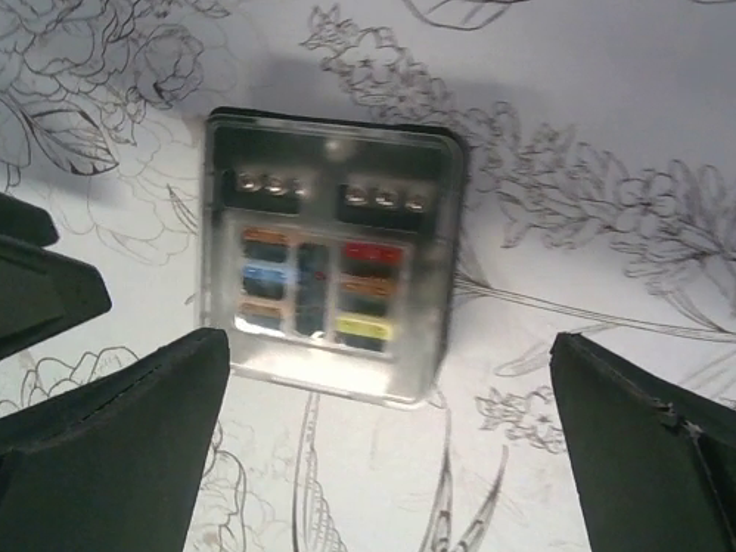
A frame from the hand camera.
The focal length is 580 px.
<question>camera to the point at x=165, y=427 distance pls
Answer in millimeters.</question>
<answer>112</answer>
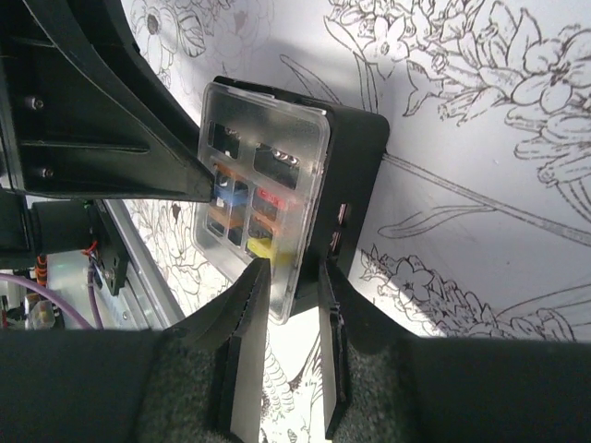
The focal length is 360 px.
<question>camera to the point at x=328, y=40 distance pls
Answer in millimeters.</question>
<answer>163</answer>
